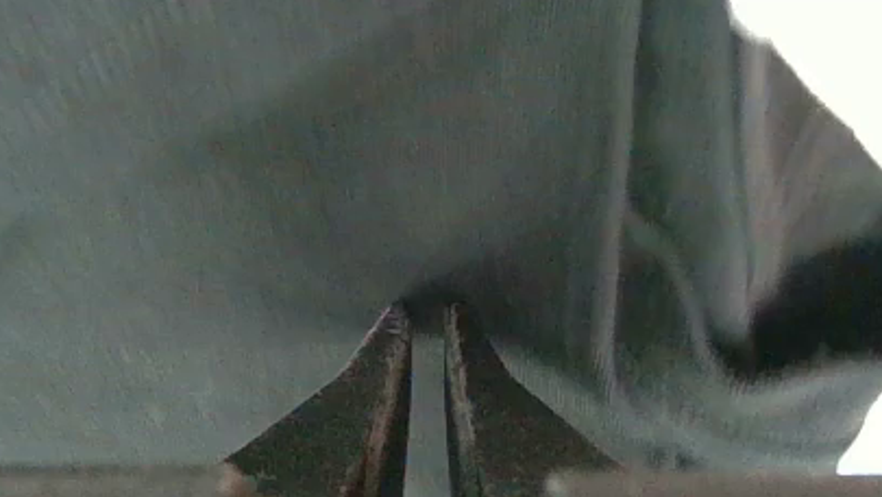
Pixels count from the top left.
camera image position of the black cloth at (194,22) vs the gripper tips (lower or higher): higher
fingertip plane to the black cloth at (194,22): 12 mm
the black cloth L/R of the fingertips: left
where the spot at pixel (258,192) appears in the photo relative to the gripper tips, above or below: above
